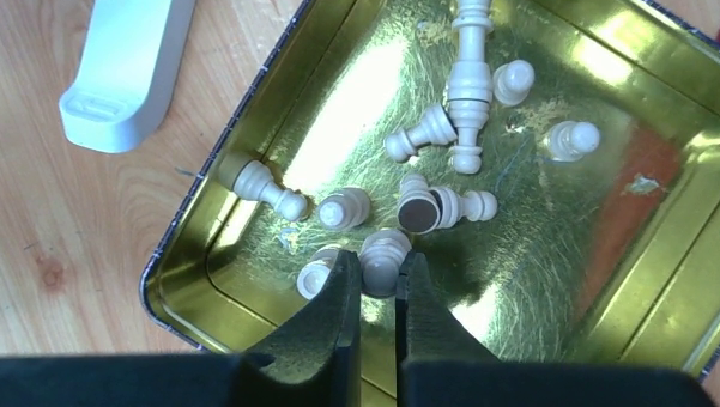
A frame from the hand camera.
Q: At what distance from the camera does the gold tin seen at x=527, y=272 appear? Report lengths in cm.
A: 20.8 cm
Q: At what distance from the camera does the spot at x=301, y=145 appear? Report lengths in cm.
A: 21.6 cm
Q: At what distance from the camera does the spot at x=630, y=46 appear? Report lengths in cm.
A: 18.1 cm
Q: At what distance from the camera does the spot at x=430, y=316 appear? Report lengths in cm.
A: 9.4 cm
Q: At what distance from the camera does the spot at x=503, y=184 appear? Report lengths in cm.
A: 20.7 cm
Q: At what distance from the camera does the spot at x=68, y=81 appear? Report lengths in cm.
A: 23.1 cm
